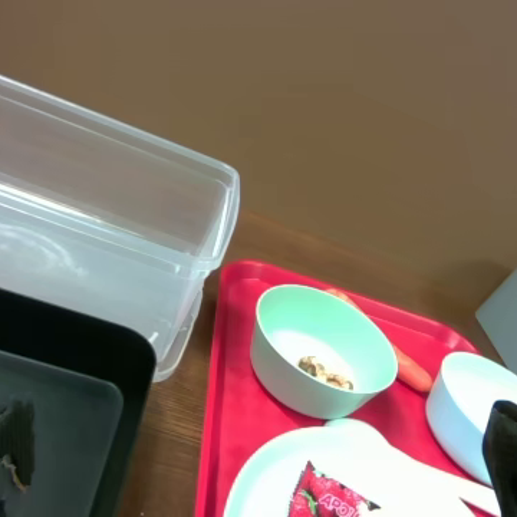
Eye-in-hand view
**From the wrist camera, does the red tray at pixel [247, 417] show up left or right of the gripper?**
left

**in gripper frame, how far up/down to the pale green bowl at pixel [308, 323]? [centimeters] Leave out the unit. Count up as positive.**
-16.3

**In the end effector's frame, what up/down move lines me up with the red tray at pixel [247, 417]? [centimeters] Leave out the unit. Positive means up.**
-16.9

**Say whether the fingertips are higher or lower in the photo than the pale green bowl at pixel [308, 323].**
lower

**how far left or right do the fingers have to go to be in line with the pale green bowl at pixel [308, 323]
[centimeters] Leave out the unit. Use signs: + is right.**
4.1

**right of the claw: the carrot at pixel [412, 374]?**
yep

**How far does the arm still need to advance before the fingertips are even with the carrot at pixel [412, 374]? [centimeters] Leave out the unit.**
26.2

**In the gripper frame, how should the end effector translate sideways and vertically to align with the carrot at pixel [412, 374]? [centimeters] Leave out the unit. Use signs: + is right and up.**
[13.6, -20.6]

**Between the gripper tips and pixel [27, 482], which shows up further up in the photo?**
the gripper tips

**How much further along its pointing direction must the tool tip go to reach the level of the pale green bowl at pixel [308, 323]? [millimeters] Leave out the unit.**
279

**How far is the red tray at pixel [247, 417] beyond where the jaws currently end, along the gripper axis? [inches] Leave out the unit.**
6.8

